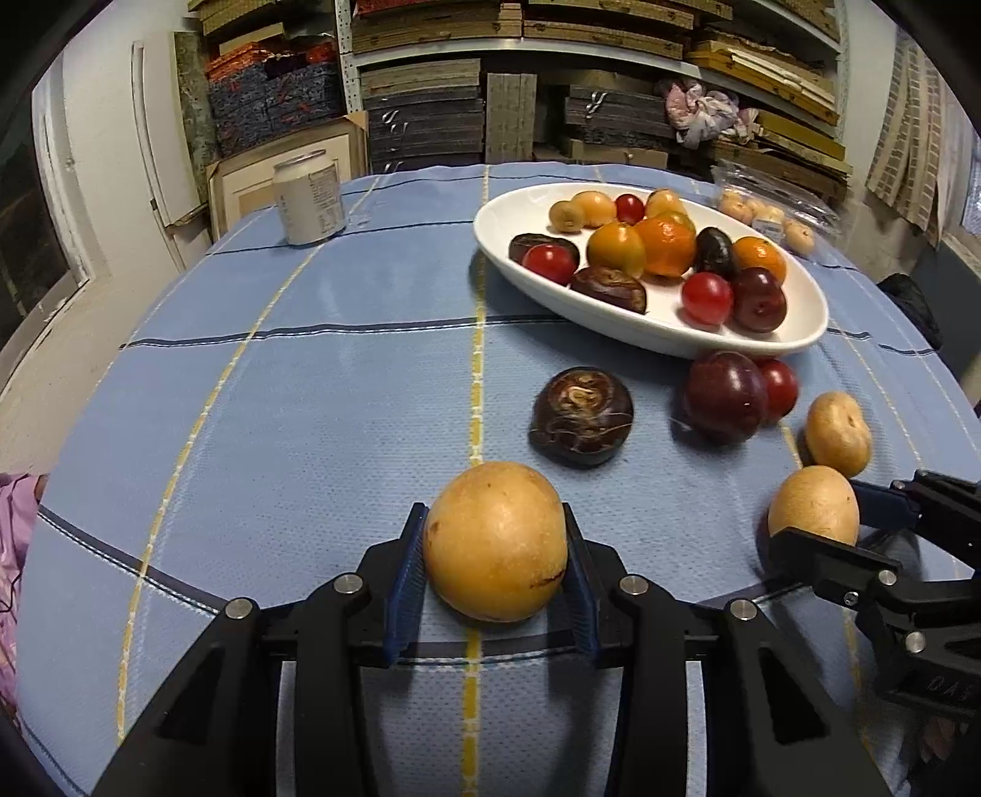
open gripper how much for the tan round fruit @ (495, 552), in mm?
37 mm.

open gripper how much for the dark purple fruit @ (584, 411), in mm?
38 mm.

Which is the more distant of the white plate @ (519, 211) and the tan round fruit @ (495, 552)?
The white plate.

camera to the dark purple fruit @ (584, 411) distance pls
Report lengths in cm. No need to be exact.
14 cm.

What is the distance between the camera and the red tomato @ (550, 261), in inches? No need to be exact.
7 in.

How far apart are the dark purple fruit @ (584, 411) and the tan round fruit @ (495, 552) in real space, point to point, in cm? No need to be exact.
7 cm.

